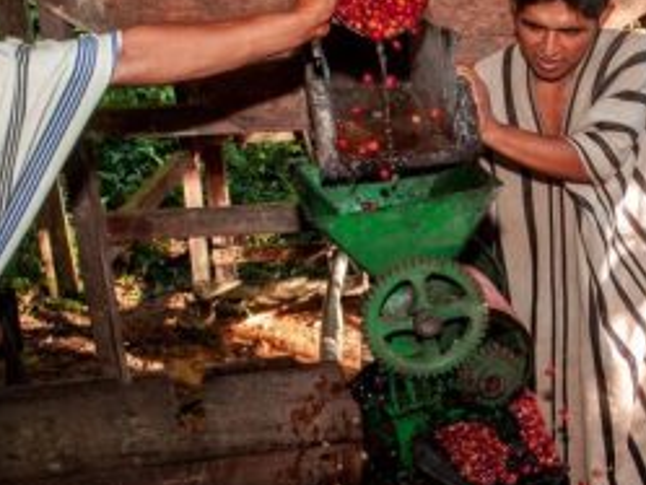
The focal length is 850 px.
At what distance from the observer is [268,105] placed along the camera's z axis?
306 centimetres

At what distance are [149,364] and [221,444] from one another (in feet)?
8.14

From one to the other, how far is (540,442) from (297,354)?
3132mm

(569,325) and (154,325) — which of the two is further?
(154,325)

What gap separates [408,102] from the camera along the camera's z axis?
2392mm

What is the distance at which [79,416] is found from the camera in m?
2.70

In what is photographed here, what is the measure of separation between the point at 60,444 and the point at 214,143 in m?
3.28

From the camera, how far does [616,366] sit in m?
2.53

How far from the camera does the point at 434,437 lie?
2.19 m

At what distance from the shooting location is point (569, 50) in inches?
90.6

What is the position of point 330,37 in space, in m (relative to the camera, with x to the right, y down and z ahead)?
(0.03, -0.59, 2.51)

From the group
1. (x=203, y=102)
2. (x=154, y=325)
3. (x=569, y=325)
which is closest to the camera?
(x=569, y=325)

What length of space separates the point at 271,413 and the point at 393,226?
3.53 ft

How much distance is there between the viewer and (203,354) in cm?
533

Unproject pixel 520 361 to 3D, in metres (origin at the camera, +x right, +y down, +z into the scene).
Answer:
(0.55, 0.33, 2.27)

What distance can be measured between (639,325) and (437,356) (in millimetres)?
882

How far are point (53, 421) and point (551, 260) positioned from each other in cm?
163

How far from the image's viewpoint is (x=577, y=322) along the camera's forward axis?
2.54 metres

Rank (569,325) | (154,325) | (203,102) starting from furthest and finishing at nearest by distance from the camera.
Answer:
(154,325)
(203,102)
(569,325)

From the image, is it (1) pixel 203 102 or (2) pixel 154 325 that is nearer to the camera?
(1) pixel 203 102

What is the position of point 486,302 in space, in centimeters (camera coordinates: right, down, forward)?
(43, 16, 213)

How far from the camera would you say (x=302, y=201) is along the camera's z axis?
214 centimetres
